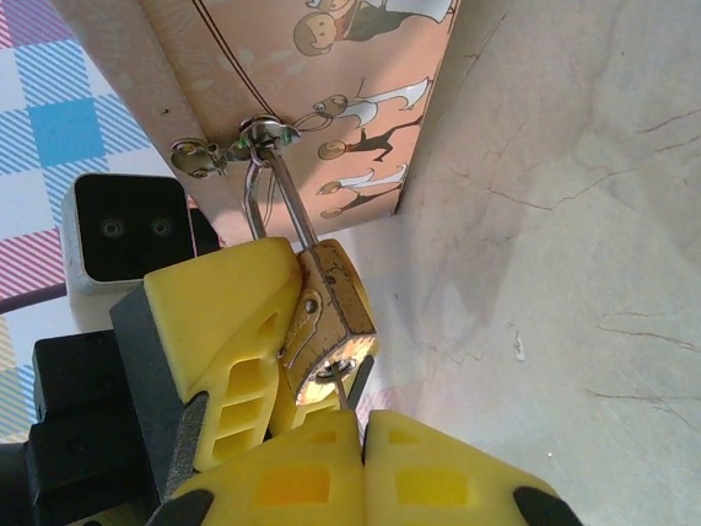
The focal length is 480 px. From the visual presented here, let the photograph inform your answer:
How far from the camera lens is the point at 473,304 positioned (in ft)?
0.609

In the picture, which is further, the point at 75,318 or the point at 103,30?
the point at 75,318

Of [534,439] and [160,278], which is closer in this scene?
[160,278]

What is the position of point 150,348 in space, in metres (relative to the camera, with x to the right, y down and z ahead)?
(-0.049, 0.021, 0.118)

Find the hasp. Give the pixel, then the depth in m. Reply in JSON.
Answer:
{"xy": [231, 148], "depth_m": 0.133}

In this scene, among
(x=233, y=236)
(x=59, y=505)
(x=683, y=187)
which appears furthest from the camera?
(x=233, y=236)

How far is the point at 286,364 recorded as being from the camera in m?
0.113

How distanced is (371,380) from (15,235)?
1.799 feet

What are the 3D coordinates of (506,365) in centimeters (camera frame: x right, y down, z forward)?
(5.5, 3.6, 17.1)

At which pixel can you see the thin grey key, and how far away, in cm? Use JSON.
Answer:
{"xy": [340, 390], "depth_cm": 11.9}

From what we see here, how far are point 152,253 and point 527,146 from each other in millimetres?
136

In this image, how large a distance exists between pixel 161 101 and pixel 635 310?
0.114 m

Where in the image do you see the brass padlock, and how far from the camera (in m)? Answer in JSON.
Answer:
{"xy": [333, 306], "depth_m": 0.104}

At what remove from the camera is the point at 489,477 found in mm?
66

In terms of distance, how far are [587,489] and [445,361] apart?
0.328 ft

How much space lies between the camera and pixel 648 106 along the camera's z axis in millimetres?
87

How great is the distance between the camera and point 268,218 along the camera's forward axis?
0.616 feet

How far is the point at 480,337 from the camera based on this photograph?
0.612 ft

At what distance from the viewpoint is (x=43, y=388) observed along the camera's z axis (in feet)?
0.457

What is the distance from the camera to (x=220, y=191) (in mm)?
154
